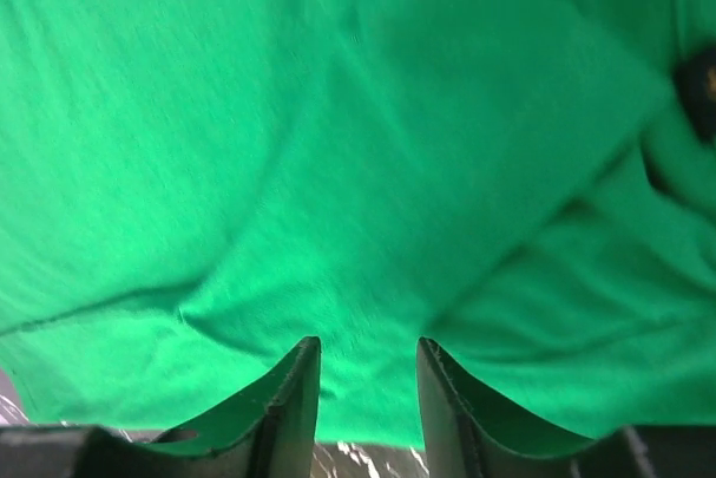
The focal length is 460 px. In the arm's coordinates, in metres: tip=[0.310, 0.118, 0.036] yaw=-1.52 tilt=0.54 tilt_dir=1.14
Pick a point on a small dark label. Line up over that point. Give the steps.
Small dark label: at (710, 80)
Where the gripper would land: (395, 310)
Error right in the image ≈ 0.067 m
Error up in the image ≈ 0.084 m
Image right, in the arm's axes = (cos(yaw), sin(yaw)) = (cos(-1.52), sin(-1.52)) = (0.051, -0.999)
Image up, in the arm's axes = (-sin(yaw), cos(yaw)) = (0.999, 0.051)
Move = error right × image right + error up × image up = 0.067 × (0.051, -0.999) + 0.084 × (0.999, 0.051) = (0.087, -0.063) m
Target = tip + move = (0.310, 0.118) + (0.087, -0.063) = (0.397, 0.055) m
Distance to move = √(0.087² + (-0.063)²) = 0.107 m
Lined up before moving (within 0.02 m)? 0.107 ≥ 0.02, so no
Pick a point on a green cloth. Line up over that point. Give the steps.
Green cloth: at (230, 178)
Where the gripper would land: (395, 310)
Error right in the image ≈ -0.067 m
Error up in the image ≈ 0.037 m
Image right, in the arm's axes = (cos(yaw), sin(yaw)) = (cos(-1.52), sin(-1.52)) = (0.051, -0.999)
Image up, in the arm's axes = (-sin(yaw), cos(yaw)) = (0.999, 0.051)
Move = error right × image right + error up × image up = -0.067 × (0.051, -0.999) + 0.037 × (0.999, 0.051) = (0.034, 0.069) m
Target = tip + move = (0.310, 0.118) + (0.034, 0.069) = (0.344, 0.187) m
Distance to move = √(0.034² + 0.069²) = 0.077 m
Lined up before moving (within 0.02 m)? 0.077 ≥ 0.02, so no
